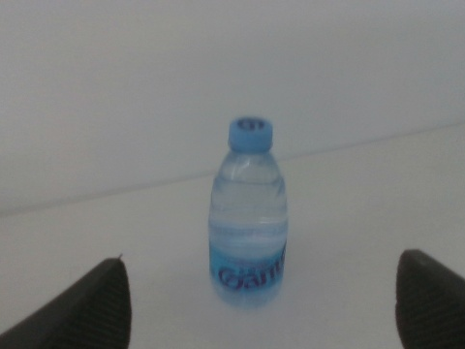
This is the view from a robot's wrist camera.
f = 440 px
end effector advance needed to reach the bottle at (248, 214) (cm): 19.8
